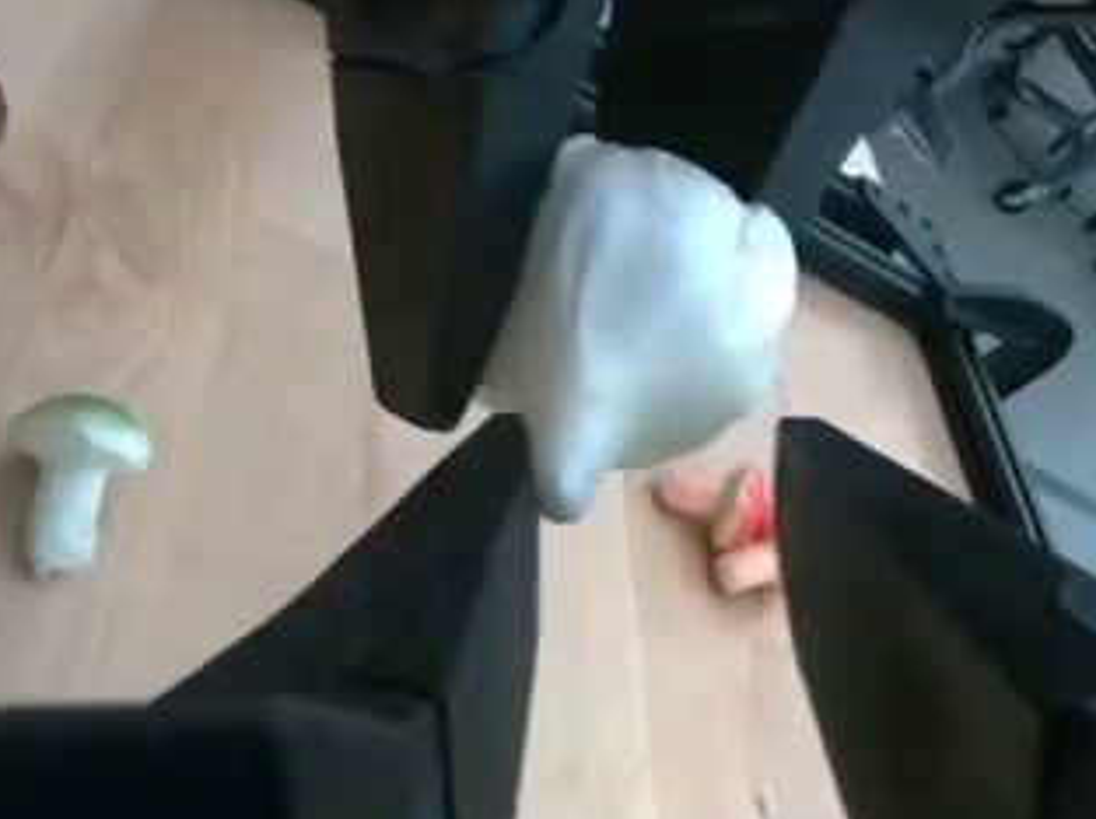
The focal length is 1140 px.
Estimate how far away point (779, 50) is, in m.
0.130
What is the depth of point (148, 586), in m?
0.252
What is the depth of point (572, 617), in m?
0.324
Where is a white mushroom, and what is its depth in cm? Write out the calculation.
Location: (75, 432)
Endpoints: (76, 393), (96, 556)
Apparent size = sqrt((96 - 76)^2 + (556 - 393)^2) = 164 px
Physical size ≈ 3.5 cm
Distance = focal length * physical size / apparent size = 1140 * 3.5 / 164 = 24.3 cm
